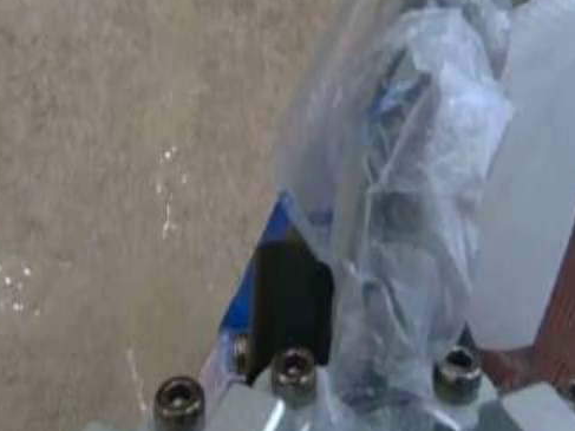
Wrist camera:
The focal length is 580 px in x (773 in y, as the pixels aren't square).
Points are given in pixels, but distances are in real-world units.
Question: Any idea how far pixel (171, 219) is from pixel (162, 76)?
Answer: 9.8 cm.

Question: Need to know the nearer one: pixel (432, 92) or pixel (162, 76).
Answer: Pixel (432, 92).

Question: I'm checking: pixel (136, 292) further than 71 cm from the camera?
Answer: No.

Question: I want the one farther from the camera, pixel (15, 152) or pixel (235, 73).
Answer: Pixel (235, 73).

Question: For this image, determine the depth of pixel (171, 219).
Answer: 43.2 cm.

